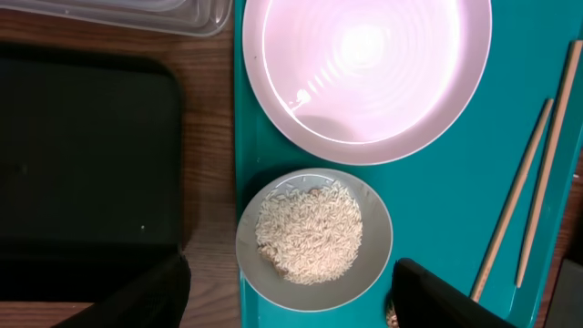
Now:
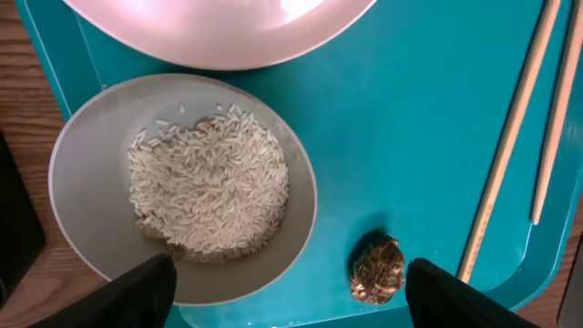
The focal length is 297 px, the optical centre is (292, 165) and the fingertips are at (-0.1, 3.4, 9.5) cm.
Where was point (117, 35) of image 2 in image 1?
[290, 137]
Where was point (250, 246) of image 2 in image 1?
[332, 275]
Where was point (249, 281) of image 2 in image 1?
[332, 298]
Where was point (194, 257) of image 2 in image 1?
[292, 278]
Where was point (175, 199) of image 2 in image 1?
[289, 237]
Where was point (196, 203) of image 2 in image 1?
[304, 241]
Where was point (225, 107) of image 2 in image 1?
[331, 181]
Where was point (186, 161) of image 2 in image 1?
[301, 213]
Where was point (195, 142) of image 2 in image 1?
[309, 201]
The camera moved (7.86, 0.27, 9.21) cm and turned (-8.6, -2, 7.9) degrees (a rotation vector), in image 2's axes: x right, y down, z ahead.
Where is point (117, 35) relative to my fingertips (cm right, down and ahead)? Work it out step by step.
In image 1: (290, 137)
Lens distortion: small
With the camera's turn undone = (290, 137) rotated by (8.6, 2, -7.9) degrees = (293, 91)
Parallax in x = 293 - 117 = 176 px
Pixels from centre = 293 - 292 = 1 px
Depth = (focal length * move right - pixels from centre * move ahead) / parallax = (297 * 7.86 - 1 * 9.21) / 176 = (2334.42 - 9.21) / 176 = 2325.21 / 176 = 13.2 cm
Right of the camera = (x - centre x) * depth / focal length = (117 - 292) * 13.2 / 297 = -7.8 cm
Down from the camera = (y - centre y) * depth / focal length = (35 - 165) * 13.2 / 297 = -5.8 cm
Offset = (right, down, depth) - fingertips = (-7.8, -5.8, 13.2) - (-0.1, 3.4, 9.5) = (-7.7, -9.2, 3.7) cm
Between the fingers? no
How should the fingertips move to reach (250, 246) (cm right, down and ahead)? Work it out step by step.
In image 1: (332, 275)
Lens distortion: small
With the camera's turn undone = (332, 275) rotated by (8.6, 2, -7.9) degrees = (352, 220)
Parallax in x = 352 - 250 = 102 px
Pixels from centre = 352 - 292 = 60 px
Depth = (focal length * move right - pixels from centre * move ahead) / parallax = (297 * 7.86 - 60 * 9.21) / 102 = (2334.42 - 552.6) / 102 = 1781.82 / 102 = 17.5 cm
Right of the camera = (x - centre x) * depth / focal length = (250 - 292) * 17.5 / 297 = -2.5 cm
Down from the camera = (y - centre y) * depth / focal length = (246 - 165) * 17.5 / 297 = 4.8 cm
Offset = (right, down, depth) - fingertips = (-2.5, 4.8, 17.5) - (-0.1, 3.4, 9.5) = (-2.4, 1.4, 8.0) cm
Between the fingers? no
